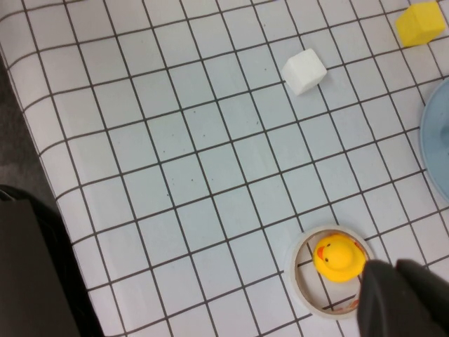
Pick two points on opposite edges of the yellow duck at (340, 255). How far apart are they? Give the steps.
True size ≈ 4.9 cm
Edges: (325, 278), (352, 238)
Size in pixels = √((352 - 325)² + (278 - 238)²) = 48 px
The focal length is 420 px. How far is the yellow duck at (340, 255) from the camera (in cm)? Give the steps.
Depth = focal length · true size / size in pixels = 420 · 4.9 / 48 = 42.9 cm
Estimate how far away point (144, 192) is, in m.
0.427
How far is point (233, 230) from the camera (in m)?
0.433
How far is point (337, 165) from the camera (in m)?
0.469
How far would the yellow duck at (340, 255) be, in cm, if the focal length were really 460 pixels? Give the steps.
Depth = focal length · true size / size in pixels = 460 · 4.9 / 48 = 47.0 cm
